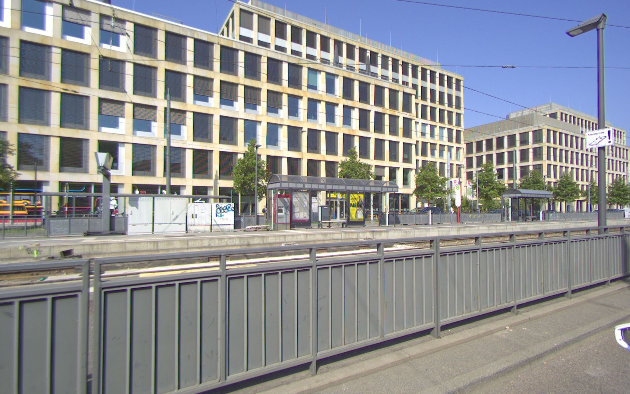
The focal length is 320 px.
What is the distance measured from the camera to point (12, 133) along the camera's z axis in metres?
26.2

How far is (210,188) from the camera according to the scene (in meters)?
34.4

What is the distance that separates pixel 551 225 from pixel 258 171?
82.5 ft

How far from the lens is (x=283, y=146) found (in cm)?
3860

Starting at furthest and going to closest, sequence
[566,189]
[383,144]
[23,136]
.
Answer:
[566,189] → [383,144] → [23,136]

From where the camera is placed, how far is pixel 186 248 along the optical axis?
12057mm

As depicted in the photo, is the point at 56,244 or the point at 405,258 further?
the point at 56,244

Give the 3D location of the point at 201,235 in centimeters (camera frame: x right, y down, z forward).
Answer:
(-452, 136, 1256)

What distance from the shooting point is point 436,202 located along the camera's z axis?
54.3 m

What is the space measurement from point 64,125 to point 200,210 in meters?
21.1

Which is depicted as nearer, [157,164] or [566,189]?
[157,164]

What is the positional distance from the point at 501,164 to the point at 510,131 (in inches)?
294

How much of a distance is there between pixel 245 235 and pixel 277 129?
89.1 feet

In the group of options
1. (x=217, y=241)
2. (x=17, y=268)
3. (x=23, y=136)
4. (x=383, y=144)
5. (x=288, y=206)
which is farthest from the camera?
(x=383, y=144)

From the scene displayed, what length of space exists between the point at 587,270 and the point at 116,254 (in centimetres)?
1165

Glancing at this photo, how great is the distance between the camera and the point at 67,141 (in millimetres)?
28303

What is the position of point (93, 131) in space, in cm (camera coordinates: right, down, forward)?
(-2010, -585, 2893)

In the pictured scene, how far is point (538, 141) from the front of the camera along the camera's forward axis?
2828 inches

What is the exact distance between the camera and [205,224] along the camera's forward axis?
1647 cm

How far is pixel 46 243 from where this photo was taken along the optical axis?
1002 centimetres

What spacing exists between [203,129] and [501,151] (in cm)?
7225

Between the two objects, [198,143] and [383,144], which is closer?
[198,143]

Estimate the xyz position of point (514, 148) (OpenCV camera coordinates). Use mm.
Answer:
(46383, -11538, 75843)
